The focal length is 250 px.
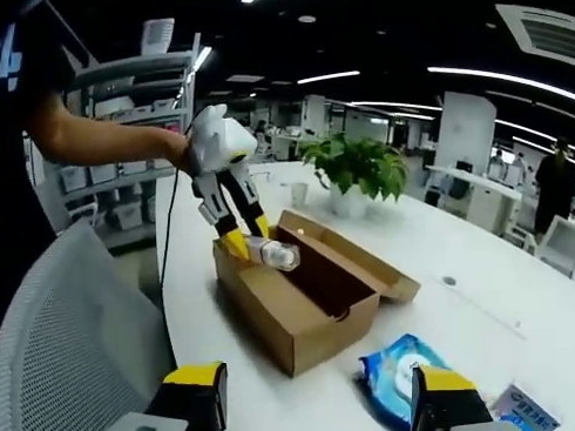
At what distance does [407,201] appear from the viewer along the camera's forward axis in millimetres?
1150

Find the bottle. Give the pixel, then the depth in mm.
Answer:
(275, 255), 300 mm

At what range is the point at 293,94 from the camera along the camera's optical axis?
6.082m

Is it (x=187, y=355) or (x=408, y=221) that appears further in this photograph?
(x=408, y=221)

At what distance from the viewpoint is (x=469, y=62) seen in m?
2.658

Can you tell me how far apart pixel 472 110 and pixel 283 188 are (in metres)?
5.506

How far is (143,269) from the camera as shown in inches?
73.58

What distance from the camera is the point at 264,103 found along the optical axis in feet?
20.110

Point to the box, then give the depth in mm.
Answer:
(300, 296), 448 mm

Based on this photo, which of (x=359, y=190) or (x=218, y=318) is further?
(x=359, y=190)

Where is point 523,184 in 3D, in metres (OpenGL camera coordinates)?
(4.828, 0.888, -3.406)

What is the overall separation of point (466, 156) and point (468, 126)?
0.739 m

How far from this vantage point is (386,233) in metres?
0.750

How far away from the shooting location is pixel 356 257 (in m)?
0.551

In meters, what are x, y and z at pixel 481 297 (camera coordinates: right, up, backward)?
(0.452, -0.179, -0.427)

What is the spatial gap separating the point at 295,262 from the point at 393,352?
0.605 feet

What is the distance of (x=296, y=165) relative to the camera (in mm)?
1938

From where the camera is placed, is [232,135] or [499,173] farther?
[499,173]

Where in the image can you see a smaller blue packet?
(526,410)

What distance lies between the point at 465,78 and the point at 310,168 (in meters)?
4.518
